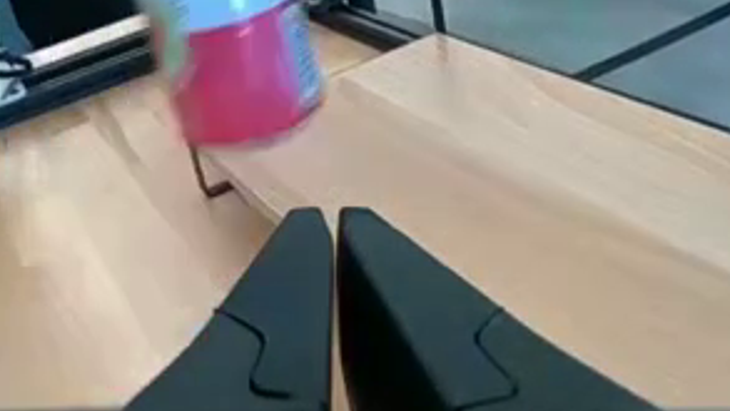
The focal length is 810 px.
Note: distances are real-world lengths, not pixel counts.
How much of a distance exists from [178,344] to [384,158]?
0.147m

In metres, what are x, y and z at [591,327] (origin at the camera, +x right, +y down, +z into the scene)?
(0.081, 0.044, 0.320)

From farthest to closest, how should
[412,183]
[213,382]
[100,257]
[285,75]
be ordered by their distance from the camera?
[100,257] → [412,183] → [285,75] → [213,382]

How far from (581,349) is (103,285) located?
27.4 cm

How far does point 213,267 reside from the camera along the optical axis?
1.514 feet

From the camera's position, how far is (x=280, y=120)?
1.067 ft

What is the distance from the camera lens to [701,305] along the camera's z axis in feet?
1.060

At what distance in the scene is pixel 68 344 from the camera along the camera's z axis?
1.381 feet

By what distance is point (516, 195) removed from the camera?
0.401 meters

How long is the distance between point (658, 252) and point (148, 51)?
0.533 metres

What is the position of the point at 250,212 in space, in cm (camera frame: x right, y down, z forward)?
(-7.3, 0.4, 50.5)

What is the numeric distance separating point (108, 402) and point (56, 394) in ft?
0.103

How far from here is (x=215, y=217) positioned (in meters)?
0.505

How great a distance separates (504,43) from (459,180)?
8.206ft

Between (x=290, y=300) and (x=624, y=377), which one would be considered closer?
(x=290, y=300)

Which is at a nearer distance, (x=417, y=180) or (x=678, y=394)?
(x=678, y=394)

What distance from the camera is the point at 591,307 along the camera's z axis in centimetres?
32.9

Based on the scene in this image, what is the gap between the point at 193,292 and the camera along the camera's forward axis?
44.4cm

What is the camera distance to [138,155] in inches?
23.51

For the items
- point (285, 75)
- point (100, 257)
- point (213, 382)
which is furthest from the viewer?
point (100, 257)

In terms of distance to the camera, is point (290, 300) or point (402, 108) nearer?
point (290, 300)

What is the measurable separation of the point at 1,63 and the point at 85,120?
130 millimetres

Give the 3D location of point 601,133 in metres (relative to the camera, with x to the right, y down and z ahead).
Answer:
(0.119, -0.038, 0.436)
